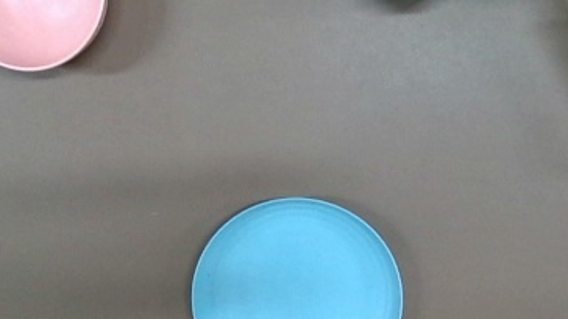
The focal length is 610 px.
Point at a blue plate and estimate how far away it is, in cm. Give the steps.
Position in the image: (298, 297)
Edge pixels: (191, 298), (403, 298)
Size in the image = 403 - 191 = 212 px
Physical size ≈ 20.5 cm
Depth = focal length * physical size / size in the image = 610 * 20.5 / 212 = 59.0 cm
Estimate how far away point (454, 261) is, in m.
0.586
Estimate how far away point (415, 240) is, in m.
0.582
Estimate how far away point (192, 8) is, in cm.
54.1
